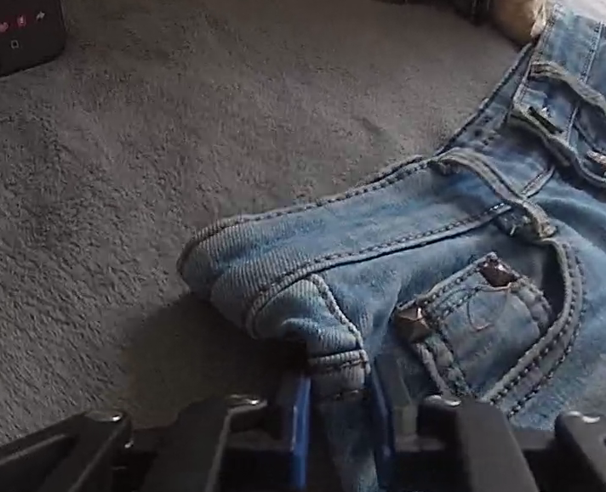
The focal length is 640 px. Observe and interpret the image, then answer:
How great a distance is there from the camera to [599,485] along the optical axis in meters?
0.069

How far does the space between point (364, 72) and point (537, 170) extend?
88 mm

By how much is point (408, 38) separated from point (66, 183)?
19.1cm

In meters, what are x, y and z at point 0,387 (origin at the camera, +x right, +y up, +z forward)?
(-0.078, -0.037, 0.147)

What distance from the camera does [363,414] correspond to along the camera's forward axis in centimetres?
13.2

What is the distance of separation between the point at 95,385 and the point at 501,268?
0.382 ft

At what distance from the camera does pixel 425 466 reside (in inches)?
3.55

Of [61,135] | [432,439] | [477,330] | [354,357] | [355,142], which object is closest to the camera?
[432,439]

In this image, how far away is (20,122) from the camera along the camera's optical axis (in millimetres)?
203

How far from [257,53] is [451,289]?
144 millimetres

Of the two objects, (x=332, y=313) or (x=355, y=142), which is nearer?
(x=332, y=313)

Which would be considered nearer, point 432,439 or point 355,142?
point 432,439

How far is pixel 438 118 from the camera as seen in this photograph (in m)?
0.271

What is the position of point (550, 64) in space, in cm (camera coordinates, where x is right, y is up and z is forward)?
(12.7, 9.4, 30.1)

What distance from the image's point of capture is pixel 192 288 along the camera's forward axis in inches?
6.65

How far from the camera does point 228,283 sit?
15.3 cm

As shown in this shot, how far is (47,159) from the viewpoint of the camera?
0.196 metres

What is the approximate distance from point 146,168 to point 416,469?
147 mm

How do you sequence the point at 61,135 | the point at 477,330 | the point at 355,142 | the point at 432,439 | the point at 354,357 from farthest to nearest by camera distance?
the point at 355,142 → the point at 61,135 → the point at 477,330 → the point at 354,357 → the point at 432,439

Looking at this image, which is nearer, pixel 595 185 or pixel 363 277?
pixel 363 277

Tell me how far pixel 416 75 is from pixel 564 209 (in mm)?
99

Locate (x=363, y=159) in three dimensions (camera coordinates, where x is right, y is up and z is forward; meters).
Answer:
(0.023, 0.033, 0.239)

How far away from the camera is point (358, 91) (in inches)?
10.45
